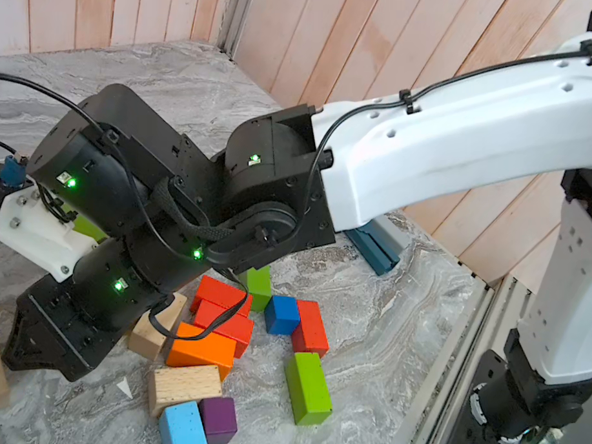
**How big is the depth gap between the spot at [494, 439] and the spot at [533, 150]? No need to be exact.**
0.24 m

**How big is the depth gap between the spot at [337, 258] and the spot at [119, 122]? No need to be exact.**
0.38 m

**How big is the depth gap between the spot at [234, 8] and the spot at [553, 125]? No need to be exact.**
0.64 m

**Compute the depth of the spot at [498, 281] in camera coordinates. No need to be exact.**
0.80 m

